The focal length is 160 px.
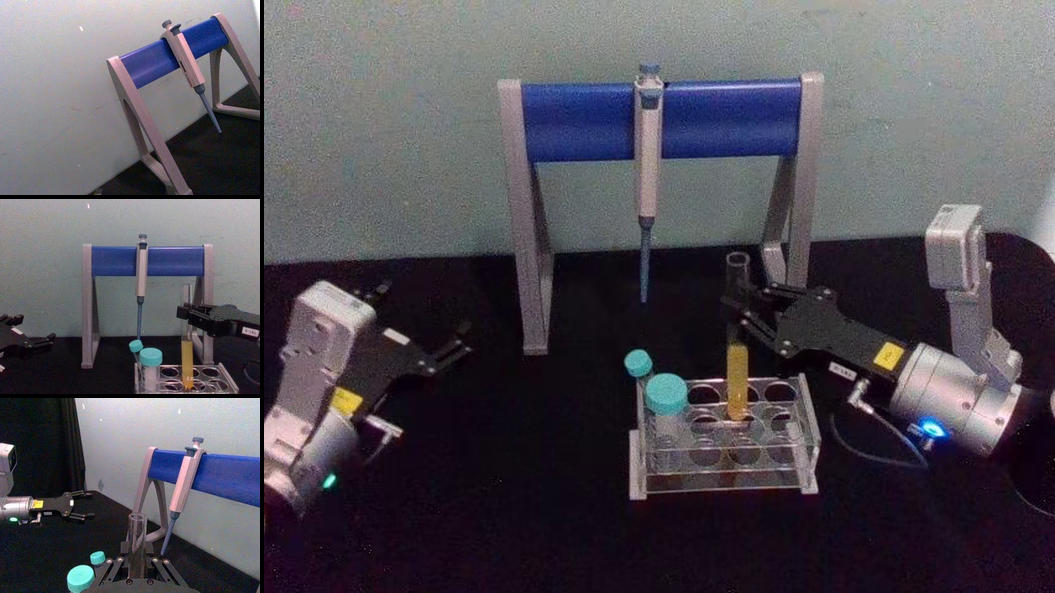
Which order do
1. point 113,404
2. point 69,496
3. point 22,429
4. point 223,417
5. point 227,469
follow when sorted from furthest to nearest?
point 22,429
point 113,404
point 69,496
point 223,417
point 227,469

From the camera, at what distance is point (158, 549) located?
0.449 metres

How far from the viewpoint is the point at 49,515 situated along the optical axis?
392mm

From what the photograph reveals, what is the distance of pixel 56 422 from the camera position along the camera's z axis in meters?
0.871

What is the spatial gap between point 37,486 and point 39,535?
1.560ft

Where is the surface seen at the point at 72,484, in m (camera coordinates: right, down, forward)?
(-0.351, -0.072, 0.989)

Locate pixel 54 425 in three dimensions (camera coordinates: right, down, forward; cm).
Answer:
(-41.0, -38.7, 86.8)

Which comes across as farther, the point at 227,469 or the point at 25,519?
the point at 25,519

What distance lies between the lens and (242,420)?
319 millimetres

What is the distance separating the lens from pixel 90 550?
0.443 m

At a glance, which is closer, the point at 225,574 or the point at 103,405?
the point at 225,574

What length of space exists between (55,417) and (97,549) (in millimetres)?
776

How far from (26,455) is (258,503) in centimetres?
95.7

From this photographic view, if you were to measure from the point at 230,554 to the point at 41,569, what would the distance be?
458 millimetres

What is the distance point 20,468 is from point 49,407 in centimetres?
35.3

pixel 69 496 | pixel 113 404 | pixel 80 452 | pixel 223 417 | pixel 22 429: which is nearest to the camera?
pixel 223 417

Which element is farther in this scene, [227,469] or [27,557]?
[27,557]

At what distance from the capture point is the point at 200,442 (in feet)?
0.905

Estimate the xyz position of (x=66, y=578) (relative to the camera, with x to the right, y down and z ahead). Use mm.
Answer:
(-138, 183, 350)

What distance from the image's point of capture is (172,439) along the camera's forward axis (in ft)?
1.501

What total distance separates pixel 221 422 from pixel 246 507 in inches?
7.67

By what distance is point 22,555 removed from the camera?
421 millimetres

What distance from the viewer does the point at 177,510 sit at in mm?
294
